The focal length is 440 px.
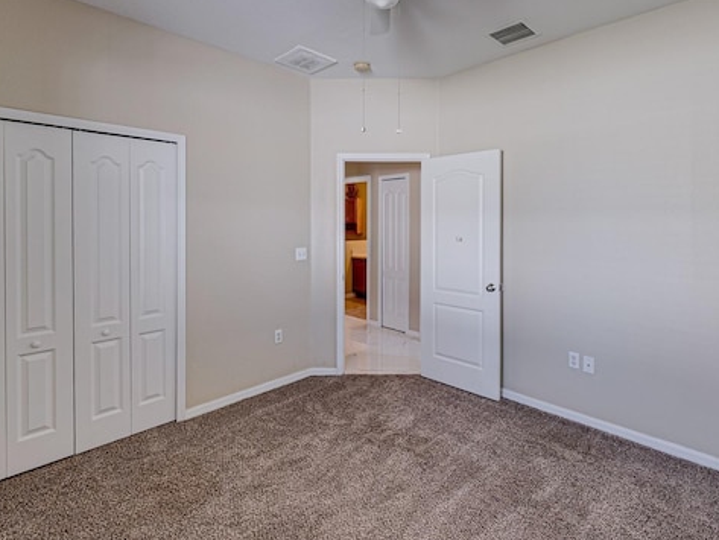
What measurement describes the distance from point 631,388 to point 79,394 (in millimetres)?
3463

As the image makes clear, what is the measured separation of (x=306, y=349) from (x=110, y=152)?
7.45 ft

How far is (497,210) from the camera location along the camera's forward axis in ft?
11.3

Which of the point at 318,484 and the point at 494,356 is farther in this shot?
the point at 494,356

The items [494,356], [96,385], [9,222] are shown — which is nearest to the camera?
[9,222]

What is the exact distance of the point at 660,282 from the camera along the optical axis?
2.70 meters

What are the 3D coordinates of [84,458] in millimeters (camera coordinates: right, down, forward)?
(-1628, 1104, 2776)

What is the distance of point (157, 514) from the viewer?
7.43 feet

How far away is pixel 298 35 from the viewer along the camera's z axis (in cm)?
299

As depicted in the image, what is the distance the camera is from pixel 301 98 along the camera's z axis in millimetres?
3865

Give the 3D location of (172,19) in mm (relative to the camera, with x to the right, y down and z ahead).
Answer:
(-1215, -1642, 2785)

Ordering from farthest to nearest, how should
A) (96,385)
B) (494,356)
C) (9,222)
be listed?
1. (494,356)
2. (96,385)
3. (9,222)

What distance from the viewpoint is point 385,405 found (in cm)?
352

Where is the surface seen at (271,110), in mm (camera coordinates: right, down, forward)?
(-740, -1360, 3651)

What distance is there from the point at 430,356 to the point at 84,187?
2.98m

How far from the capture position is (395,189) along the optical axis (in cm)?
568

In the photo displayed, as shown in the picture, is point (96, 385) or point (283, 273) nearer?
point (96, 385)

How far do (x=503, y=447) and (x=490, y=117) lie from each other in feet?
8.12

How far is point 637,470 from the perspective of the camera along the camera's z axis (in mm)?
2573

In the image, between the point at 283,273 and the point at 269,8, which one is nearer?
the point at 269,8

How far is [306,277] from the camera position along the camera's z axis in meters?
4.08

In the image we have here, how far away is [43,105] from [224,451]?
2.30m

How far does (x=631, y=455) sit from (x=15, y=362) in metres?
3.60
